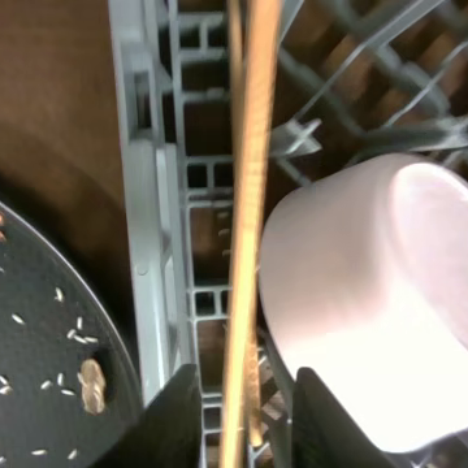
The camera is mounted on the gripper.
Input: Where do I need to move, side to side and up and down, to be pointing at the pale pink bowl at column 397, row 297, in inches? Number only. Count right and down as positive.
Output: (+1.9, +0.0)
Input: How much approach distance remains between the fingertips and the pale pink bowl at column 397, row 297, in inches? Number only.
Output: 1.4
